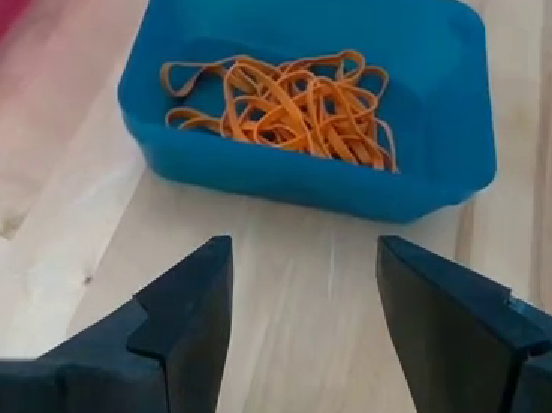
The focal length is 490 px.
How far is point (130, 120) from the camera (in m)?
0.218
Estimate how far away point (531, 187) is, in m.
0.314
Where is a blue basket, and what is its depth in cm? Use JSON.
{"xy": [249, 3], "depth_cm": 29.9}
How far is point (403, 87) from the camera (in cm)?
33.0
